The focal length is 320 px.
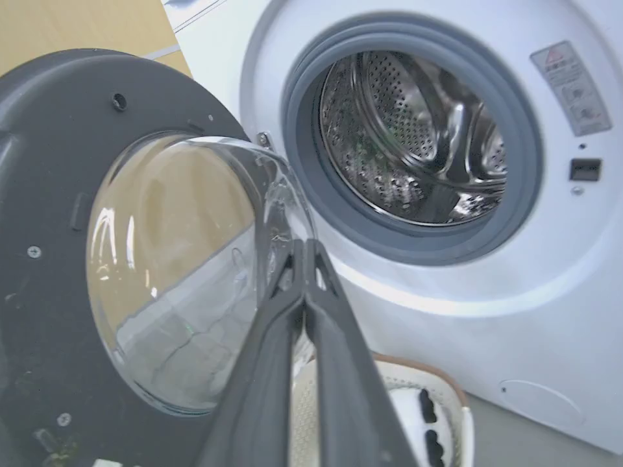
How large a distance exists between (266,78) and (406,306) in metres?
0.426

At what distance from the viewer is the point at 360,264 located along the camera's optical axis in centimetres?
58.7

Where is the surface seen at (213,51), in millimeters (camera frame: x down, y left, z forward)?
(-272, 145, 463)

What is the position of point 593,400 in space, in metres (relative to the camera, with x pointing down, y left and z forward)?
(0.228, -0.385, 0.433)

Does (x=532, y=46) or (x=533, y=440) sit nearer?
(x=532, y=46)

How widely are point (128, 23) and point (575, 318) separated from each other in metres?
1.227

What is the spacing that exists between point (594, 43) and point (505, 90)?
68mm

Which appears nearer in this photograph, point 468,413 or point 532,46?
point 532,46

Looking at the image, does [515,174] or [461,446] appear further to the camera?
[461,446]

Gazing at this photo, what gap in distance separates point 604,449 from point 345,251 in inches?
19.92

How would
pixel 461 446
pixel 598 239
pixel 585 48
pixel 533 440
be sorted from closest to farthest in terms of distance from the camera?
pixel 585 48 → pixel 598 239 → pixel 461 446 → pixel 533 440

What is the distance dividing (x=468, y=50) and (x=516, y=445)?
60.6 centimetres

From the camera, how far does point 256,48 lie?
43.0cm

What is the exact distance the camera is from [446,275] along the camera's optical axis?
477mm

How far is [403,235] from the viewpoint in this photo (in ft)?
1.667

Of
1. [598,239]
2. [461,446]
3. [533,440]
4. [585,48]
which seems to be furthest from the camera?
[533,440]

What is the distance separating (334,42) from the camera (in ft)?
1.178

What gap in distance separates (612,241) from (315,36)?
37.6 centimetres

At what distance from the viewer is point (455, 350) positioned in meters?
0.547

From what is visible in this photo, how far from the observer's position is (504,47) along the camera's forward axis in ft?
0.883

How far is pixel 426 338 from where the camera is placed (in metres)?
0.573

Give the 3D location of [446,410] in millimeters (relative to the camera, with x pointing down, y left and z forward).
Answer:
(272, -208, 494)

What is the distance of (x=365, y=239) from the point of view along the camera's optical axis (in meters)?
0.535
